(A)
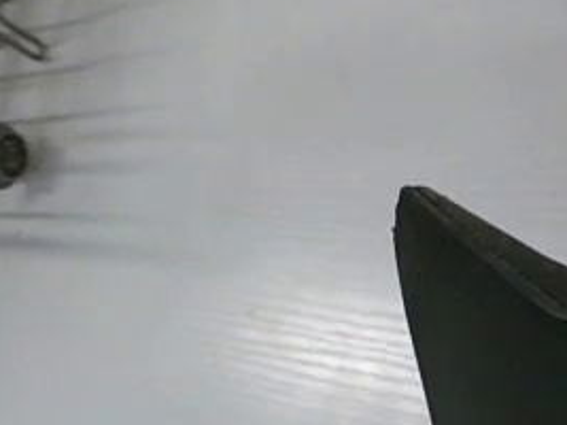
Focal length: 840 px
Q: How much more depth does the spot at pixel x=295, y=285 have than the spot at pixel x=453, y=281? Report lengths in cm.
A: 22 cm
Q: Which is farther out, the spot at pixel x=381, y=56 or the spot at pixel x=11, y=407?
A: the spot at pixel x=11, y=407
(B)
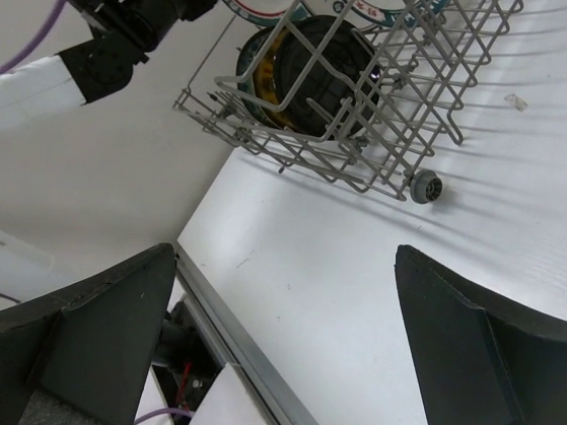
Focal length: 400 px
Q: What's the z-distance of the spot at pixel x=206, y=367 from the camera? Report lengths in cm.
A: 56 cm
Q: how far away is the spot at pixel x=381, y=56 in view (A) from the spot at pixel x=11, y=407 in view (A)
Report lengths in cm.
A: 24 cm
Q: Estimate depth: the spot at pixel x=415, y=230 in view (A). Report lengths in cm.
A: 14 cm
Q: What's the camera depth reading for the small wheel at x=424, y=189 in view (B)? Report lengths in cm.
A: 39 cm
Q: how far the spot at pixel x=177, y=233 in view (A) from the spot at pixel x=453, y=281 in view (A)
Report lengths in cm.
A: 27 cm
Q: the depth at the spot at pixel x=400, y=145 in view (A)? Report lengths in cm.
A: 33 cm
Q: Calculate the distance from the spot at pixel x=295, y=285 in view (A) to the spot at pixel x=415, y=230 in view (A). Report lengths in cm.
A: 20 cm
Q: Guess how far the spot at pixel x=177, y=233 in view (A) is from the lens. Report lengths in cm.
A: 38 cm
